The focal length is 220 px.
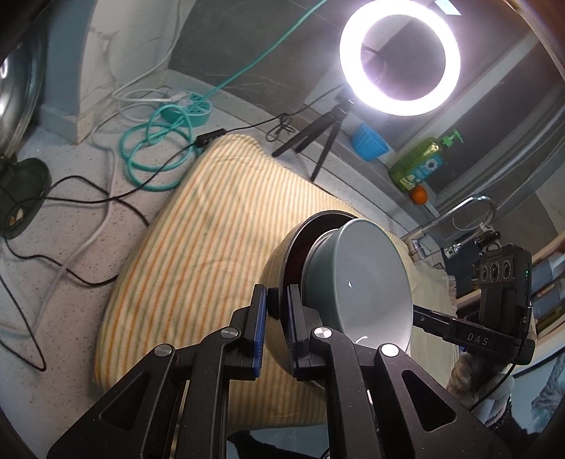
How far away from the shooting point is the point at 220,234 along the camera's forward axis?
26.5 cm

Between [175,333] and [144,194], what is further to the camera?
[144,194]

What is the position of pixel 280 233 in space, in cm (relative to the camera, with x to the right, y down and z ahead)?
(0.2, -0.2, 31.8)

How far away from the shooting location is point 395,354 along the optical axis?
0.06 m

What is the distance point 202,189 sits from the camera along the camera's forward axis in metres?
0.28

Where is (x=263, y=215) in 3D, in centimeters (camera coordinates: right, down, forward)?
(-2.3, -2.8, 31.8)

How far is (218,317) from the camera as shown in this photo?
21.5 centimetres

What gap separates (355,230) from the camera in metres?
0.14

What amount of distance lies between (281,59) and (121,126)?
0.36 m

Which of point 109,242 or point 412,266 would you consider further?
point 412,266

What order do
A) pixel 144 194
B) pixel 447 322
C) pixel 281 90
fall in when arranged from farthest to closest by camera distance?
pixel 281 90
pixel 144 194
pixel 447 322

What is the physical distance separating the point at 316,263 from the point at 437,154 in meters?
0.62

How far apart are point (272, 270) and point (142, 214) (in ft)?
0.71

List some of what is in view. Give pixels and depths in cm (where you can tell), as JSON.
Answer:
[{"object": "striped cloth", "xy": [212, 240], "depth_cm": 25.6}, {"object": "green soap bottle", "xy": [420, 162], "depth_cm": 51.8}, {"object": "blue cup", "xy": [367, 141], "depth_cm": 50.6}, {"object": "small tripod", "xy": [399, 57]}, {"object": "pale blue-grey bowl", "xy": [367, 279], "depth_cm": 14.9}, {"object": "teal cord", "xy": [159, 141]}]

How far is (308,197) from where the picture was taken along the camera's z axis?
0.40m

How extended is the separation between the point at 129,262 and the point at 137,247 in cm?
2.2

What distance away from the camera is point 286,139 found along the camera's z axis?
516mm

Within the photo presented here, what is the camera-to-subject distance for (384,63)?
0.907 ft
